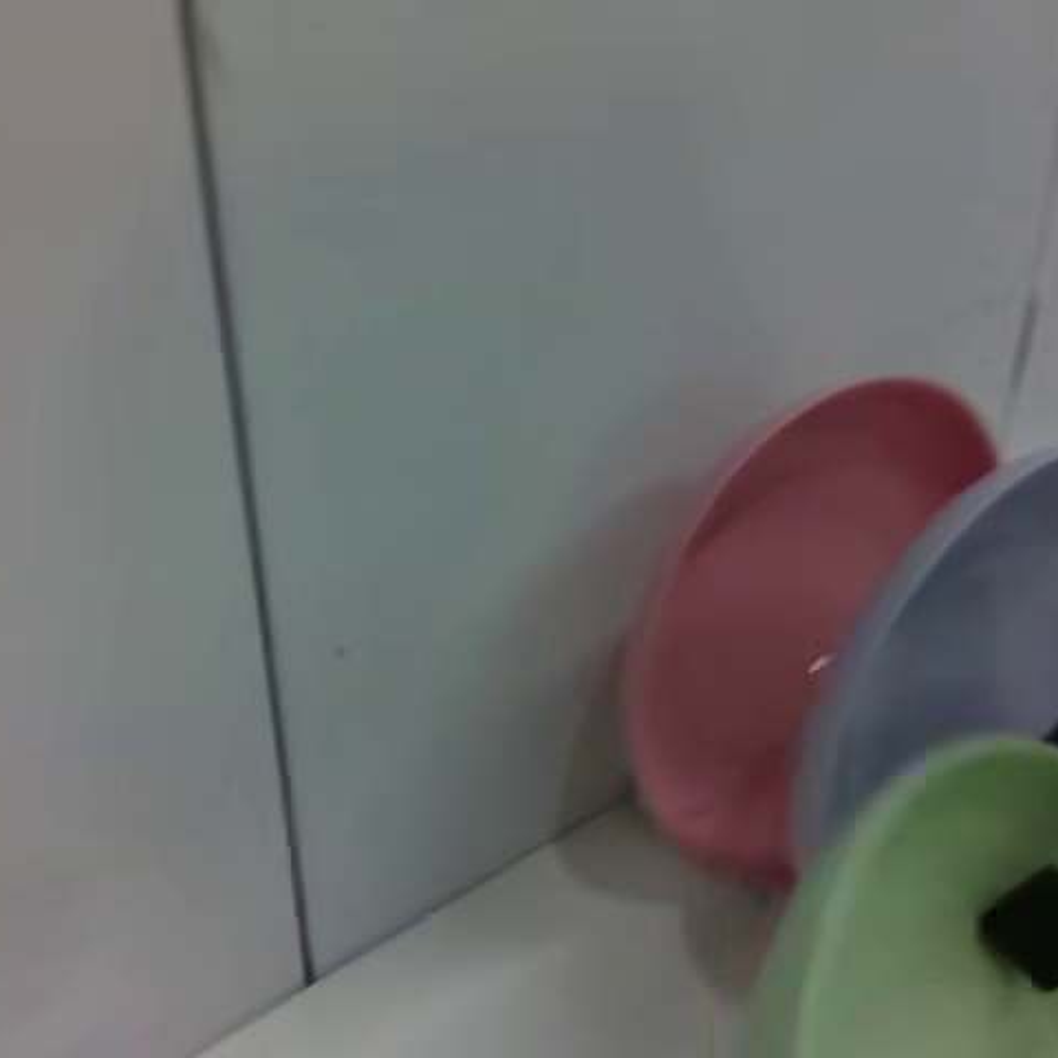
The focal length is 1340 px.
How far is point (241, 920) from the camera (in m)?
0.470
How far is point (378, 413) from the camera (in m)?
0.417
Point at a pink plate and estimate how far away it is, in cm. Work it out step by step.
Location: (781, 552)
Edges: (672, 836), (894, 380)
Size in pixels = √((894 − 672)² + (836 − 380)²) = 507 px
Actual size ≈ 18.6 cm
Distance = focal length × actual size ÷ size in pixels = 1340 × 18.6 ÷ 507 = 49.2 cm
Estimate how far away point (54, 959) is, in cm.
42.4
